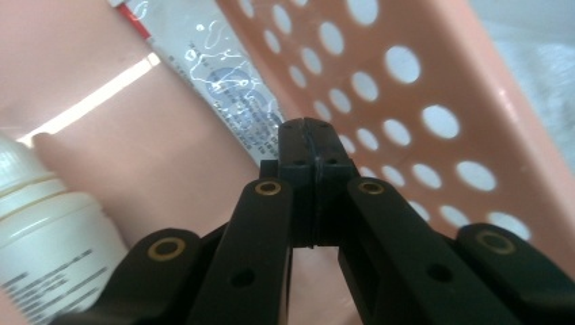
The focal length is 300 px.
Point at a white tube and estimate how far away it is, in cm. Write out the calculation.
Pixel: (224, 88)
Opposite edges: (192, 84), (245, 51)
Apparent span = √((245 − 192)² + (84 − 51)²) = 62 px
True span ≈ 2.3 cm
Distance from the camera = focal length × true span ÷ apparent span = 300 × 2.3 ÷ 62 = 11.1 cm
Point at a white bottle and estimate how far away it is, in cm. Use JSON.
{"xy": [48, 230], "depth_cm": 8.4}
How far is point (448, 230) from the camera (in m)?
0.091
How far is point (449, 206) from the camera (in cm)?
8.2
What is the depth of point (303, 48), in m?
0.089
